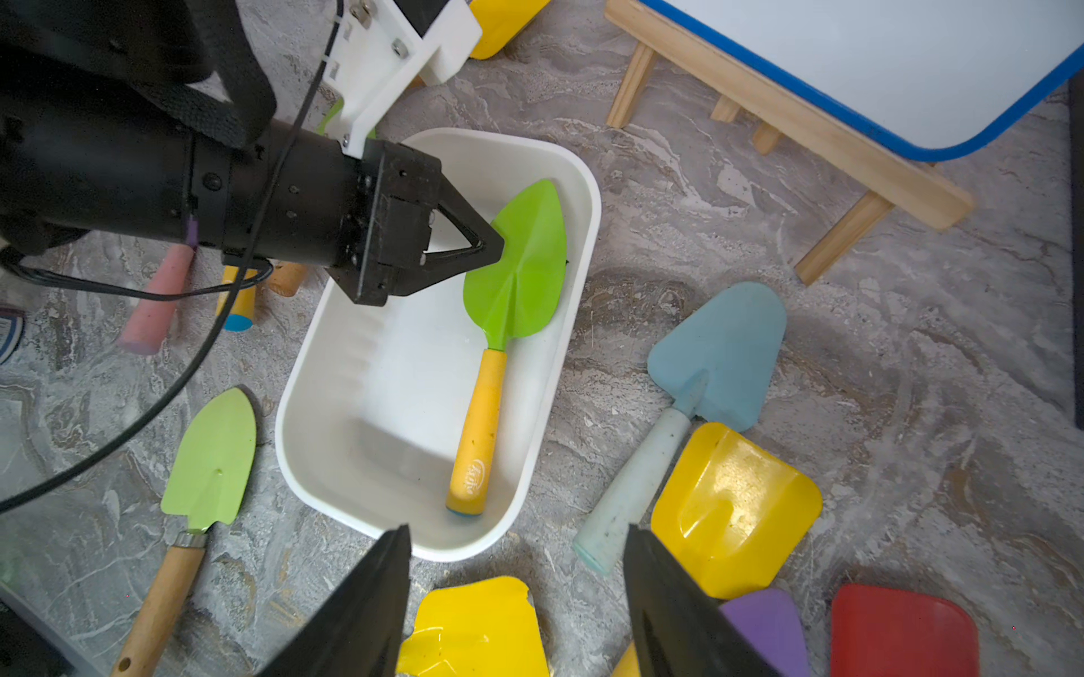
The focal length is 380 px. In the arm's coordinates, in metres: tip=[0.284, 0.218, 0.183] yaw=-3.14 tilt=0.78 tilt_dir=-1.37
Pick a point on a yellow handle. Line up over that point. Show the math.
Yellow handle: at (472, 469)
Spot straight below the gripper: (569, 493)
Gap right in the picture ≈ -0.058 m
Gap up in the picture ≈ 0.015 m
Picture right, in the arm's axes = (cos(yaw), sin(yaw)) = (cos(-3.14), sin(-3.14)) = (-1.000, -0.002)
Picture up, in the arm's axes = (-sin(yaw), cos(yaw)) = (0.002, -1.000)
Move = gap right × picture right + gap up × picture up = -0.058 × (-1.000, -0.002) + 0.015 × (0.002, -1.000) = (0.058, -0.015) m
Target = tip + move = (0.284, 0.218) + (0.058, -0.015) = (0.342, 0.203) m
Distance to move = √(0.058² + (-0.015)²) = 0.060 m
Lined up already (within 0.02 m)? 0.060 ≥ 0.02, so no
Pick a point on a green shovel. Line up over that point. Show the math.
Green shovel: at (510, 292)
Spot straight below the gripper: (569, 493)
Gap right in the picture ≈ -0.034 m
Gap up in the picture ≈ 0.120 m
Picture right, in the arm's axes = (cos(yaw), sin(yaw)) = (cos(-3.14), sin(-3.14)) = (-1.000, -0.002)
Picture up, in the arm's axes = (-sin(yaw), cos(yaw)) = (0.002, -1.000)
Move = gap right × picture right + gap up × picture up = -0.034 × (-1.000, -0.002) + 0.120 × (0.002, -1.000) = (0.034, -0.120) m
Target = tip + move = (0.284, 0.218) + (0.034, -0.120) = (0.318, 0.098) m
Distance to move = √(0.034² + (-0.120)²) = 0.125 m
Lined up already (within 0.02 m)? 0.125 ≥ 0.02, so no
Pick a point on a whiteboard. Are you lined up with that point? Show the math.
Whiteboard: at (927, 74)
Spot straight below the gripper: (569, 493)
Gap right in the picture ≈ 0.175 m
Gap up in the picture ≈ 0.180 m
Picture right, in the arm's axes = (cos(yaw), sin(yaw)) = (cos(-3.14), sin(-3.14)) = (-1.000, -0.002)
Picture up, in the arm's axes = (-sin(yaw), cos(yaw)) = (0.002, -1.000)
Move = gap right × picture right + gap up × picture up = 0.175 × (-1.000, -0.002) + 0.180 × (0.002, -1.000) = (-0.175, -0.180) m
Target = tip + move = (0.284, 0.218) + (-0.175, -0.180) = (0.109, 0.038) m
Distance to move = √((-0.175)² + (-0.180)²) = 0.251 m
Lined up (within 0.02 m)? 0.251 ≥ 0.02, so no
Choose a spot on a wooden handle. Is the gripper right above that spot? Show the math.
Wooden handle: at (171, 586)
Spot straight below the gripper: (569, 493)
Gap right in the picture ≈ -0.279 m
Gap up in the picture ≈ -0.064 m
Picture right, in the arm's axes = (cos(yaw), sin(yaw)) = (cos(-3.14), sin(-3.14)) = (-1.000, -0.002)
Picture up, in the arm's axes = (-sin(yaw), cos(yaw)) = (0.002, -1.000)
Move = gap right × picture right + gap up × picture up = -0.279 × (-1.000, -0.002) + (-0.064) × (0.002, -1.000) = (0.279, 0.065) m
Target = tip + move = (0.284, 0.218) + (0.279, 0.065) = (0.563, 0.283) m
Distance to move = √(0.279² + 0.065²) = 0.286 m
Lined up (within 0.02 m)? 0.286 ≥ 0.02, so no
